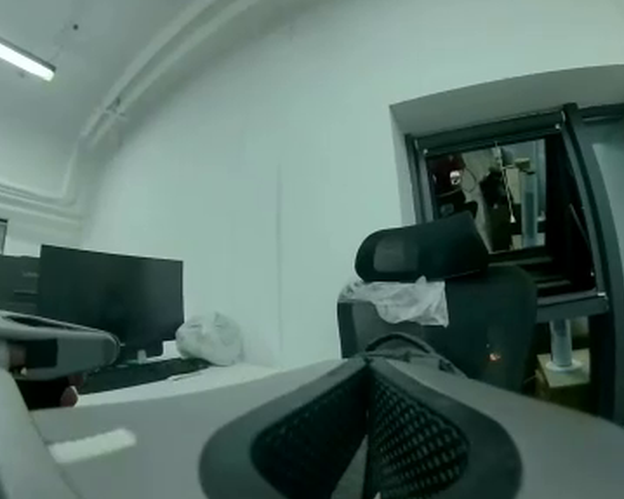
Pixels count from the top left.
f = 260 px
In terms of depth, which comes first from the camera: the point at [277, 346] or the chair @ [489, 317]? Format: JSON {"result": "chair @ [489, 317]"}
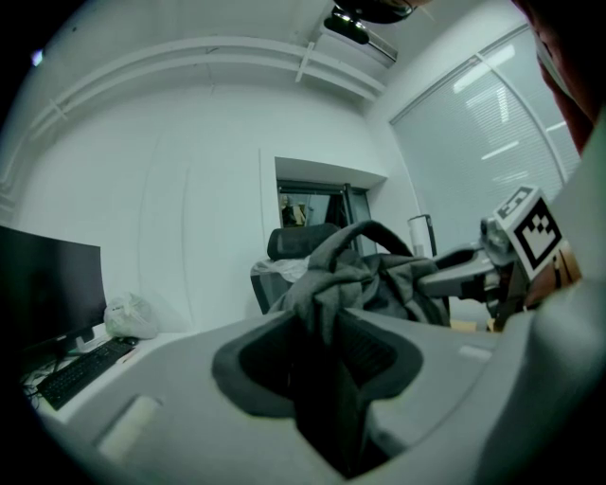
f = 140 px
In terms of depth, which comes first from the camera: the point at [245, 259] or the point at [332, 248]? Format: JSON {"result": "point at [332, 248]"}
